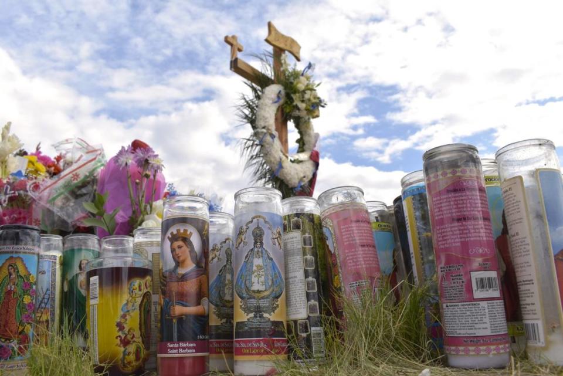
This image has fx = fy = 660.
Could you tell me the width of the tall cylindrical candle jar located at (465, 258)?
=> I'd put it at 5.7 centimetres.
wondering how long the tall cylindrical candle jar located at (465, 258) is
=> Somewhere around 21.6 centimetres.
